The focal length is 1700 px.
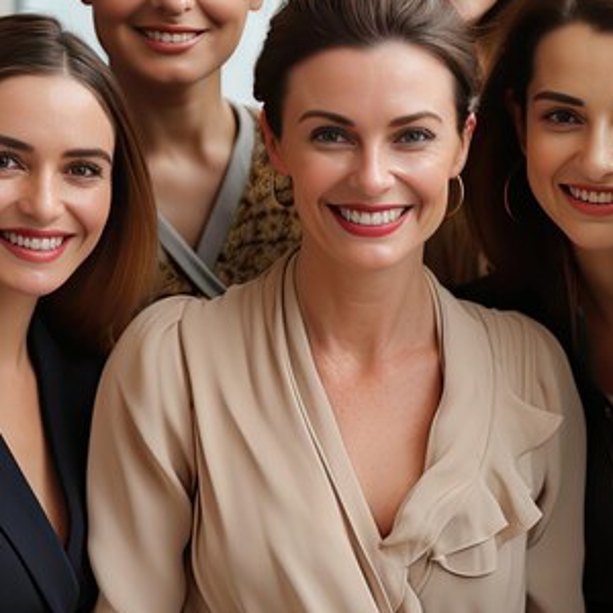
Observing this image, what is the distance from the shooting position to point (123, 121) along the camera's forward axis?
2242mm

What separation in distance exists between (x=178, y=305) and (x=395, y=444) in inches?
13.3

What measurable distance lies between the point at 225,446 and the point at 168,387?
0.34 feet

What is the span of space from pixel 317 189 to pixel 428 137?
154 millimetres

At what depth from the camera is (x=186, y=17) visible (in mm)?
2545

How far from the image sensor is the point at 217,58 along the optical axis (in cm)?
263

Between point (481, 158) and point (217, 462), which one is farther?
point (481, 158)

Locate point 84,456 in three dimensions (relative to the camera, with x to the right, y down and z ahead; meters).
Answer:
(-0.29, 0.20, 2.24)

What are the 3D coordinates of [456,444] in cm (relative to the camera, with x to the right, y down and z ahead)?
(19, 17, 215)

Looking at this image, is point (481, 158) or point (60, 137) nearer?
point (60, 137)

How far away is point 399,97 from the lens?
6.86 ft

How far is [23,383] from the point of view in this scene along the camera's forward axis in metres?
2.24

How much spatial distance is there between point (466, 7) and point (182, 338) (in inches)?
34.2

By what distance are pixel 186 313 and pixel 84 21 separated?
2.18 m

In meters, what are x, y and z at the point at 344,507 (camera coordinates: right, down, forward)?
(0.05, 0.25, 2.08)

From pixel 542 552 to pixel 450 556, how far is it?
186 millimetres

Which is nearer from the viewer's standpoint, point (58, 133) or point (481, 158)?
point (58, 133)

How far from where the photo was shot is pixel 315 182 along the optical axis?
210 centimetres

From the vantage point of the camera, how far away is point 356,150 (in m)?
2.11

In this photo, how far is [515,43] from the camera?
2.42 metres

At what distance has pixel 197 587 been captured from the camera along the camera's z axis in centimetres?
214
